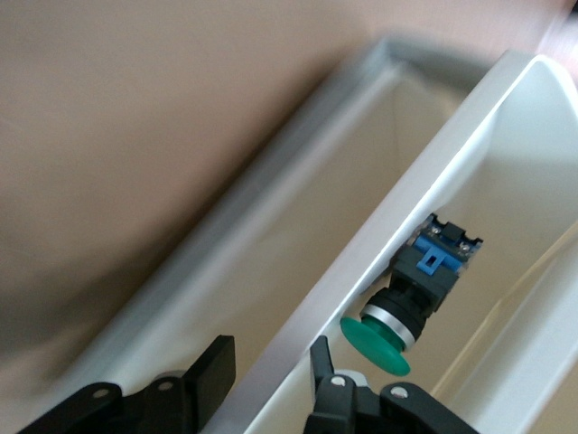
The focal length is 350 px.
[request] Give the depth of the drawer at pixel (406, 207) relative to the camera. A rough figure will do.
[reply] The camera is 14cm from the drawer at pixel (406, 207).
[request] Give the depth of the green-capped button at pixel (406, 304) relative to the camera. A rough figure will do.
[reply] The camera is 16cm from the green-capped button at pixel (406, 304).
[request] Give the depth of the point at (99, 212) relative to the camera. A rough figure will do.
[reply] The camera is 15cm from the point at (99, 212).
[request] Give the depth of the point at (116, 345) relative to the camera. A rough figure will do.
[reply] The camera is 19cm from the point at (116, 345).
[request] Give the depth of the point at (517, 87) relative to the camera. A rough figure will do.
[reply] The camera is 16cm from the point at (517, 87).
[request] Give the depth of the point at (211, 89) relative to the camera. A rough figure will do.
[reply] The camera is 15cm from the point at (211, 89).
